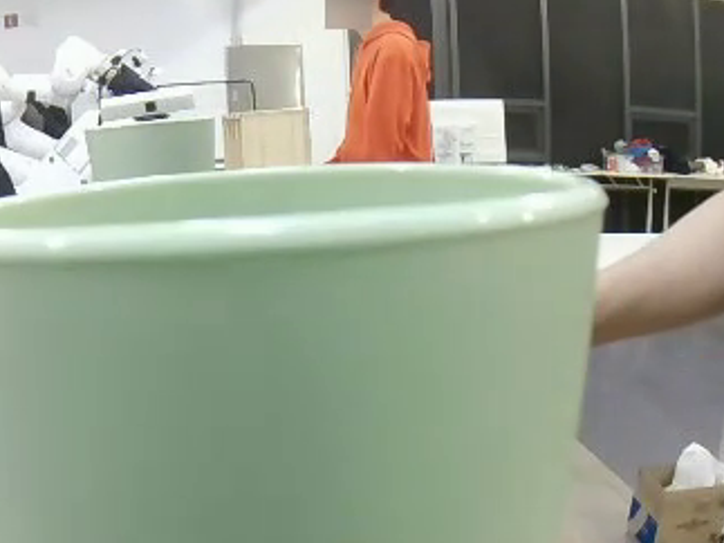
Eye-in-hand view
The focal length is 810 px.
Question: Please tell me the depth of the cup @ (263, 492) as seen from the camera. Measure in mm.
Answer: 67 millimeters

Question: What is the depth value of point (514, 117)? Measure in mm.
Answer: 5833 millimeters

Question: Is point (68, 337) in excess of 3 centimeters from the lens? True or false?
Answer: true

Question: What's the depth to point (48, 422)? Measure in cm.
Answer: 6.7 centimeters

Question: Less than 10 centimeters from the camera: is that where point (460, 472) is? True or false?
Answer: true

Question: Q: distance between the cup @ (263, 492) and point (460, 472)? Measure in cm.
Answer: 1.9 centimeters

